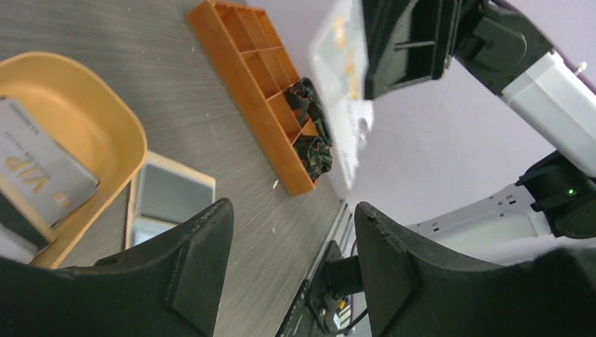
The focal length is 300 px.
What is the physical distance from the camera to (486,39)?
0.253m

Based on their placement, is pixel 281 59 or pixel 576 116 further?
pixel 281 59

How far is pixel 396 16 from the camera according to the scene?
16.4cm

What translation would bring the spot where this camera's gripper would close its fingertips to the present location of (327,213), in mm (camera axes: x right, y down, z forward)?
(70, 78, 537)

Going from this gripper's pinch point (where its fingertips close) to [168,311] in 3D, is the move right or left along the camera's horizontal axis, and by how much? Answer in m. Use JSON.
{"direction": "left", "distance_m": 0.029}

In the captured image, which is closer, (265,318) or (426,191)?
(265,318)

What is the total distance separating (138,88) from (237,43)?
0.258 meters

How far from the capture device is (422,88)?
2.272ft

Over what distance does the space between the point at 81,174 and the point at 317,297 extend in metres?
0.374

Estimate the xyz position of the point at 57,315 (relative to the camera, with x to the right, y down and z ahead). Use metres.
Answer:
(-0.035, 0.021, 0.043)

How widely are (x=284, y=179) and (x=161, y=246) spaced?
45.8 centimetres

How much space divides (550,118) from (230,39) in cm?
42.0

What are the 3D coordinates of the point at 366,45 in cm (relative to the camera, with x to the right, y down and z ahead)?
(3.6, -6.7, 16.1)

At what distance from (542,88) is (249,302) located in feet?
1.236

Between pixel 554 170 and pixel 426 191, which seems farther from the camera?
pixel 426 191

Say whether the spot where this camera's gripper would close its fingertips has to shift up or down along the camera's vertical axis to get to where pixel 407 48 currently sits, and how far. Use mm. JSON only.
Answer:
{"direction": "up", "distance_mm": 97}

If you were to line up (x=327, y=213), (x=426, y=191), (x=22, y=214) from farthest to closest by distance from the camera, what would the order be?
(x=426, y=191)
(x=327, y=213)
(x=22, y=214)

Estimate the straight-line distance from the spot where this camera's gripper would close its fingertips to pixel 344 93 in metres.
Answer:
0.060

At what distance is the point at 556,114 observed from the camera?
299 millimetres

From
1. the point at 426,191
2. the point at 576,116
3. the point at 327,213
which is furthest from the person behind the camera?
the point at 426,191

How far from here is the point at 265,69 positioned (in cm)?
55.4

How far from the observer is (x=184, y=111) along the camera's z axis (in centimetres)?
38.3

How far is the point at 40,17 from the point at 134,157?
149 mm

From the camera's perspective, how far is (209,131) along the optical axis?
0.412 m

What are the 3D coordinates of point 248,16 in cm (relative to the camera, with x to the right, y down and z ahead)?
(-9.6, -29.8, 58.4)

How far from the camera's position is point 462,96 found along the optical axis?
0.674 metres

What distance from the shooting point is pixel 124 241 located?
25.2 centimetres
